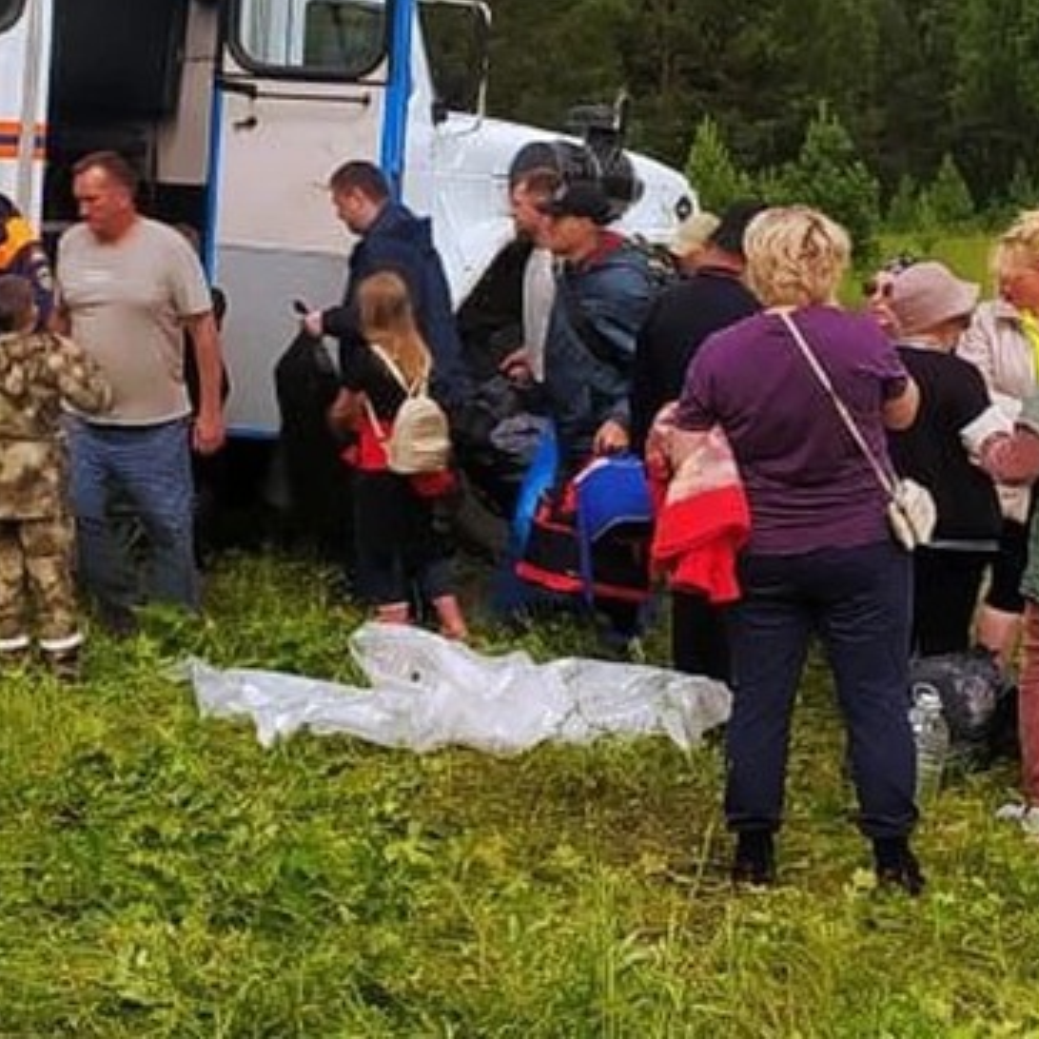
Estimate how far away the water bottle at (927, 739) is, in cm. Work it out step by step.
Edges: (924, 681), (936, 791)
True size ≈ 29.7 cm
Size in pixels = √((936 − 924)² + (791 − 681)²) = 111 px
Focal length ≈ 2310 px
Distance = focal length × true size / size in pixels = 2310 × 29.7 / 111 = 618.1 cm
